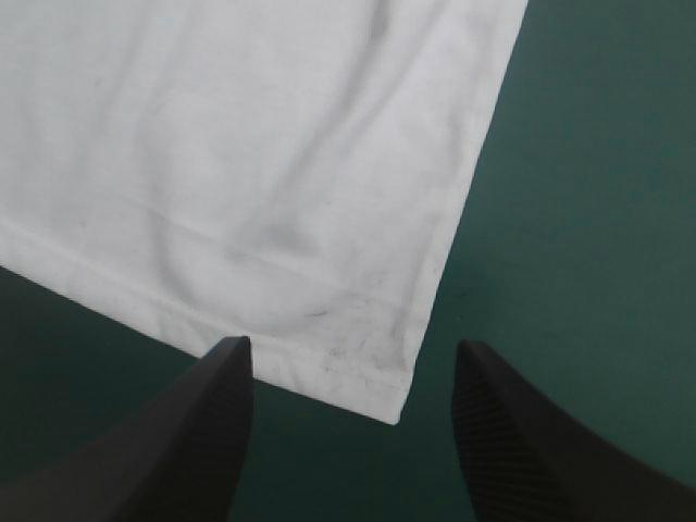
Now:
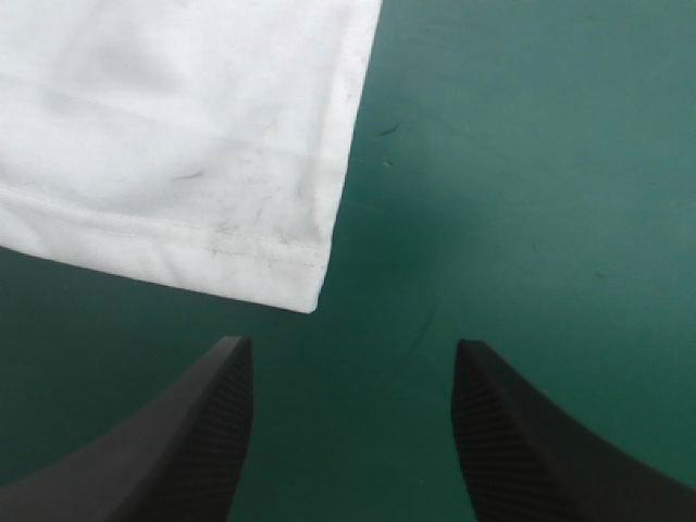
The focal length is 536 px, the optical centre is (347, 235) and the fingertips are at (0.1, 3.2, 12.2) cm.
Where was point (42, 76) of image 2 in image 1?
[229, 239]
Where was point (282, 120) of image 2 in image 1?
[385, 281]
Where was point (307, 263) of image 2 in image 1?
[394, 386]
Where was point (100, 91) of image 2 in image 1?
[266, 252]
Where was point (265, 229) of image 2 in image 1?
[365, 356]
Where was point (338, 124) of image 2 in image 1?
[425, 288]
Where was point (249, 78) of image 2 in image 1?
[367, 252]
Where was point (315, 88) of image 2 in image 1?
[412, 263]
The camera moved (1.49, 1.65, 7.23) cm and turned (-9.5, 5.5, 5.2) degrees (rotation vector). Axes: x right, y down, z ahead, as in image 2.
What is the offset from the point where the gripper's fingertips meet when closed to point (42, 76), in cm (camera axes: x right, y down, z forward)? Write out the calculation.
Same point in image 1: (229, 239)
Lens distortion: small
Corrected for the turn = (229, 239) rotated by (9.5, -5.5, -5.2) degrees = (169, 162)
Parallax in x = 169 - 42 = 127 px
Pixels from centre = 169 - 347 = -178 px
Depth = (focal length × move right - pixels from centre × move ahead) / parallax = (536 × 1.49 - (-178) × 7.23) / 127 = (798.64 - (-1286.94)) / 127 = 2085.58 / 127 = 16.4 cm
Right of the camera = (x - centre x) × depth / focal length = (42 - 347) × 16.4 / 536 = -9.3 cm
Down from the camera = (y - centre y) × depth / focal length = (76 - 235) × 16.4 / 536 = -4.9 cm
From the fingertips = (right, down, depth) - fingertips = (-9.3, -4.9, 16.4) - (0.1, 3.2, 12.2) = (-9.4, -8.1, 4.2) cm
Would closing now pinch that exact spot? no
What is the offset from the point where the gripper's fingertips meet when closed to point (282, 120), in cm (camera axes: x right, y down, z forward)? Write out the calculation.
Same point in image 1: (385, 281)
Lens distortion: small
Corrected for the turn = (385, 281) rotated by (9.5, -5.5, -5.2) degrees = (333, 191)
Parallax in y = 191 - 120 = 71 px
Pixels from centre = 191 - 235 = -44 px
Depth = (focal length × move down - pixels from centre × move ahead) / parallax = (536 × 1.65 - (-44) × 7.23) / 71 = (884.4 - (-318.12)) / 71 = 1202.52 / 71 = 16.9 cm
Right of the camera = (x - centre x) × depth / focal length = (282 - 347) × 16.9 / 536 = -2.0 cm
Down from the camera = (y - centre y) × depth / focal length = (120 - 235) × 16.9 / 536 = -3.6 cm
From the fingertips = (right, down, depth) - fingertips = (-2.0, -3.6, 16.9) - (0.1, 3.2, 12.2) = (-2.1, -6.8, 4.7) cm
Would closing now pinch that exact spot? no
